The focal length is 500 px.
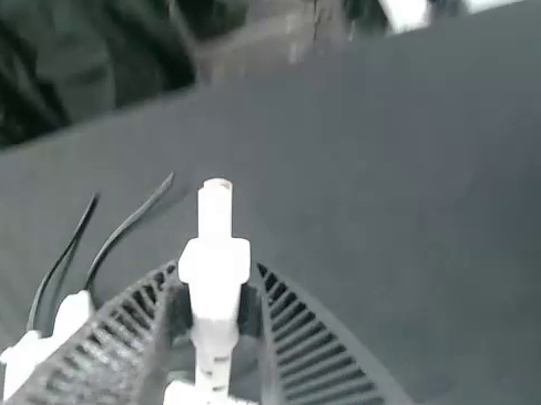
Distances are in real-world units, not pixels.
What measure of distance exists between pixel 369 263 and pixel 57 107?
519mm

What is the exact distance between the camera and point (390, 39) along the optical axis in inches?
15.66

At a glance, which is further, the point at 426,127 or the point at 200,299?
the point at 426,127

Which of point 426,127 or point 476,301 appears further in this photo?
point 426,127

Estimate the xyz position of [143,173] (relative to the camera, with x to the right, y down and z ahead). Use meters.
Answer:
(-0.107, -0.025, 0.420)

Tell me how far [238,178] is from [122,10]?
371 millimetres

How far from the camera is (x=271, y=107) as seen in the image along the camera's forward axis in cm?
40.7

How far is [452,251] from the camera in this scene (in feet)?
1.106

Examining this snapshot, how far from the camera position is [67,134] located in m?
0.456

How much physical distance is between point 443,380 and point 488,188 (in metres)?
0.127

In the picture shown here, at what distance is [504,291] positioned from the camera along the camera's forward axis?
322 millimetres

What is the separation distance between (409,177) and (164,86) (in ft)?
1.511

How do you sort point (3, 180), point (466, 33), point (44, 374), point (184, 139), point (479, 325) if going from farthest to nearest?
point (3, 180), point (184, 139), point (466, 33), point (479, 325), point (44, 374)

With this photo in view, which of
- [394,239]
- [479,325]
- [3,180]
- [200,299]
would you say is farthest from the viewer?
[3,180]

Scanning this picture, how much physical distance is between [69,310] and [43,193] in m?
0.133

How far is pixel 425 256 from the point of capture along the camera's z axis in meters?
0.341

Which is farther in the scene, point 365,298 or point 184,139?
point 184,139

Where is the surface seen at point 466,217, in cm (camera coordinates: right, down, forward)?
(12.9, 1.0, 34.2)

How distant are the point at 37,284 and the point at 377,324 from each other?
0.276 meters

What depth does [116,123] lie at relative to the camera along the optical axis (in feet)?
1.459

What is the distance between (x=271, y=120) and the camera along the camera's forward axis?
0.404m

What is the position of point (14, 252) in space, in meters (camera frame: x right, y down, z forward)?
(-0.222, 0.044, 0.431)

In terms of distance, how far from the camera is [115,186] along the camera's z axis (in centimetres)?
42.4
